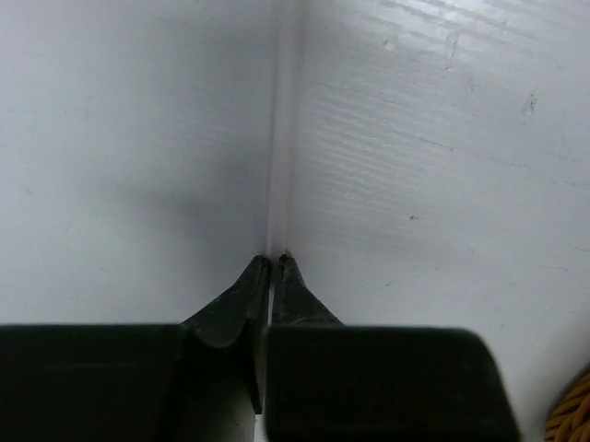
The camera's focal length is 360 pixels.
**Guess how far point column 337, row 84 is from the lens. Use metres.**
Point column 337, row 84 sits about 0.111 metres away.

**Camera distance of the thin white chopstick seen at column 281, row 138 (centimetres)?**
It's roughly 12.0 centimetres from the lens.

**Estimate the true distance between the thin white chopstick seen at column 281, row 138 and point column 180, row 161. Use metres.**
Somewhere around 0.037 metres.

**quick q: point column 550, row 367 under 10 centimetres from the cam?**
no

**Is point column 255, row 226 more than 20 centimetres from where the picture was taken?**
no

